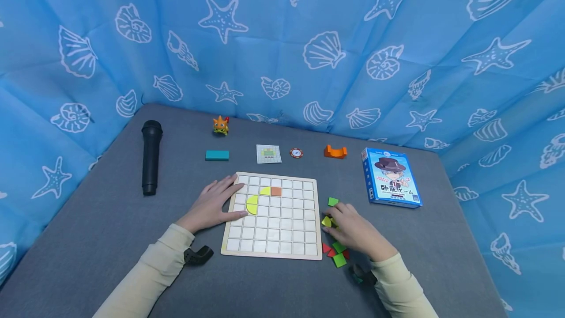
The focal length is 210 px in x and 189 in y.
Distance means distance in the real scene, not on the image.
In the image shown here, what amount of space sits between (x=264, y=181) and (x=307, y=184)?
0.118m

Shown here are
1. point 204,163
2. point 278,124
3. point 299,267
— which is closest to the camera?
point 299,267

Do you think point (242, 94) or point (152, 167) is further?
point (242, 94)

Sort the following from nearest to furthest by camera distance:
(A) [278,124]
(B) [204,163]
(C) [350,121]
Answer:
(B) [204,163] < (C) [350,121] < (A) [278,124]

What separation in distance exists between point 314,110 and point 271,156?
0.653 feet

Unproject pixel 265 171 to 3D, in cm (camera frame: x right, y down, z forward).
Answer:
(-3.9, 4.0, 58.7)

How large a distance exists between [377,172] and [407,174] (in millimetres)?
88

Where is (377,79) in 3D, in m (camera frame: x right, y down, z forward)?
(0.246, -0.218, 0.521)

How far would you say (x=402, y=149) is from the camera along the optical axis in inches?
28.06

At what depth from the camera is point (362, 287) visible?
443mm

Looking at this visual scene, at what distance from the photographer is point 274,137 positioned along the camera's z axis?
0.672 metres

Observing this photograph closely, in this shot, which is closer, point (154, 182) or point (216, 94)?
point (154, 182)

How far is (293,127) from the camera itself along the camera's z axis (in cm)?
71.2

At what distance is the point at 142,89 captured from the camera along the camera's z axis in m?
0.640

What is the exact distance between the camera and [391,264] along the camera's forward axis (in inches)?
14.42

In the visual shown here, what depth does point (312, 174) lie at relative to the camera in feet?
1.966

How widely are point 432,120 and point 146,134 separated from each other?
32.08 inches

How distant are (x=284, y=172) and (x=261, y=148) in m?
0.110

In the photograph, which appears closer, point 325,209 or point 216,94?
point 325,209

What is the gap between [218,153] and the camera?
583 millimetres

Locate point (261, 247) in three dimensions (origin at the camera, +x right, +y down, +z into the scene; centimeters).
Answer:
(-3.8, 22.1, 46.6)

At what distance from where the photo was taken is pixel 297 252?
0.468m

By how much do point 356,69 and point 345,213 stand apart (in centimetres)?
38.0
